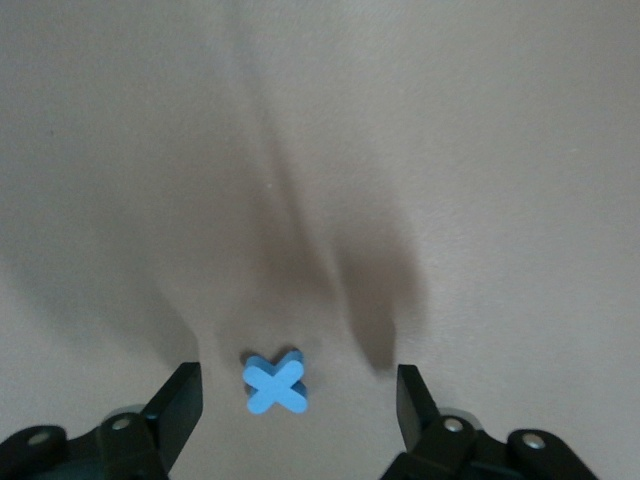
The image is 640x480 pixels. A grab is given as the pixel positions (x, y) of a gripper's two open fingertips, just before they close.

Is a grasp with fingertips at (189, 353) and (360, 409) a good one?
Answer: Yes

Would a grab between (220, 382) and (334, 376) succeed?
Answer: Yes

